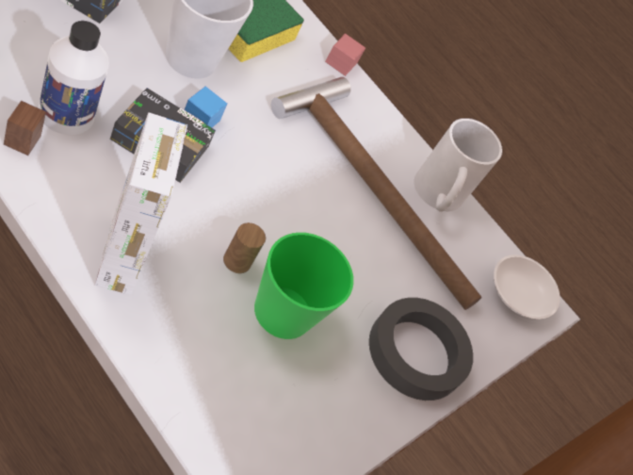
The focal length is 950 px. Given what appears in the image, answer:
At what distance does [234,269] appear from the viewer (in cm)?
100.1

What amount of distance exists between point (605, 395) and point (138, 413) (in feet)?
5.545

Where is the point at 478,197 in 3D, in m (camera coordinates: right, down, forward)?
(0.433, -0.107, 2.561)

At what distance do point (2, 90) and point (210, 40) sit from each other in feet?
0.784

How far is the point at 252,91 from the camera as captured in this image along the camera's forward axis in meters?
1.169

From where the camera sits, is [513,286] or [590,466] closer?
[590,466]

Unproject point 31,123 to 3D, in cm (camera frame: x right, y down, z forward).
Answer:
(-29.4, -11.7, 96.8)

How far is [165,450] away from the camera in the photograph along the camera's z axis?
882mm

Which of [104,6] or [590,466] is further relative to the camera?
[104,6]

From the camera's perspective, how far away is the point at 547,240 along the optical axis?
8.411ft

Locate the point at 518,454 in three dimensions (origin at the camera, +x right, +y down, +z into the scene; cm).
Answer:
(45.1, 48.5, 213.7)

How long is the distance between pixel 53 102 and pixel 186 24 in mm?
182

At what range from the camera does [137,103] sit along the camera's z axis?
1.047m

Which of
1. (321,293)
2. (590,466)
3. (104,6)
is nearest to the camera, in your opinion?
(590,466)

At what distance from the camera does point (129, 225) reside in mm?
853

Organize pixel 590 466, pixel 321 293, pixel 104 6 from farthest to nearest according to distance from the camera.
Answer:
pixel 104 6 > pixel 321 293 > pixel 590 466

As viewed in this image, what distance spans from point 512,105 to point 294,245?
2009mm

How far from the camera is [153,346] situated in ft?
3.024

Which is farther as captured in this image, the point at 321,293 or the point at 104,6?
the point at 104,6

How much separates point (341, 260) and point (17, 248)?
3.922ft

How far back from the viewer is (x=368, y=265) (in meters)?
1.080

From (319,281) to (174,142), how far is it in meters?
0.233

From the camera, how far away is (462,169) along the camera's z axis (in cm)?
110.3
